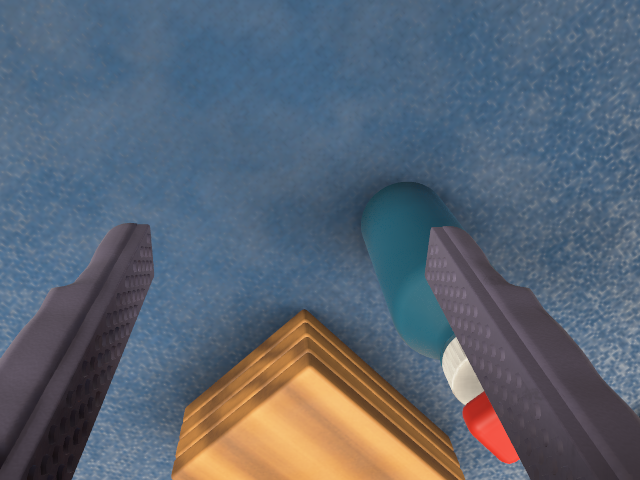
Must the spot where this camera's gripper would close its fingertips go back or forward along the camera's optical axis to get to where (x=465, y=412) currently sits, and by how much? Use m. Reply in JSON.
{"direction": "forward", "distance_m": 0.048}

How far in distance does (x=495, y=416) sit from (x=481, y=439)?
0.036ft

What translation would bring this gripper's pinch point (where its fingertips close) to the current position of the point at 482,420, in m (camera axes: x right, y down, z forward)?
(0.068, 0.063, 0.040)

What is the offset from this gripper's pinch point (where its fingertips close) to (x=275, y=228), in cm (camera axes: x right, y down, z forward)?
(-2.3, -1.1, 22.1)

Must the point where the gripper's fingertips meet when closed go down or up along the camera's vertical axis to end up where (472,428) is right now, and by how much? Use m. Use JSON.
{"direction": "down", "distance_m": 0.067}

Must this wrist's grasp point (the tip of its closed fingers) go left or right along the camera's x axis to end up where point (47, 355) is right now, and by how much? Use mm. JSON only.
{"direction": "left", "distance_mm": 41}

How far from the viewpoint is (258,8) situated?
331 mm

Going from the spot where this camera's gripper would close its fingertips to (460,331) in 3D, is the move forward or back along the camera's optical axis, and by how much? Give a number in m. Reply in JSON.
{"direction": "back", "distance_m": 0.027}

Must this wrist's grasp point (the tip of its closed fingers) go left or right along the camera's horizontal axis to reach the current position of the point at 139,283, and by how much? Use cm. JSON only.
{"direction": "left", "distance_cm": 3.8}

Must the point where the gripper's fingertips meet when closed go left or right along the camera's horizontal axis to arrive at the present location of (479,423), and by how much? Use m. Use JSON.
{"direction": "right", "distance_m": 0.067}

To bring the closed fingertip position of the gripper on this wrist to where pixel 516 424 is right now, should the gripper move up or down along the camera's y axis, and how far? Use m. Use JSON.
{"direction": "down", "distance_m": 0.032}

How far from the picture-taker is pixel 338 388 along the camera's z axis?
36.2 cm

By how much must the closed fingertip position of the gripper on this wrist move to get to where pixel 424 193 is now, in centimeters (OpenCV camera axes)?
(7.5, -3.3, 19.5)

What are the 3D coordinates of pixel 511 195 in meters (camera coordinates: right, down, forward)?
(0.133, -0.031, 0.392)

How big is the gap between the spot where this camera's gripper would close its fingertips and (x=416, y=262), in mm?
130

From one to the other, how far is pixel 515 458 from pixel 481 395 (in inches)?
1.05

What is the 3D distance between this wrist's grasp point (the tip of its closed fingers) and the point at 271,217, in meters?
0.220

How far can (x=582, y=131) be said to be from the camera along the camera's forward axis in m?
0.377

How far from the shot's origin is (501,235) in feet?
1.326
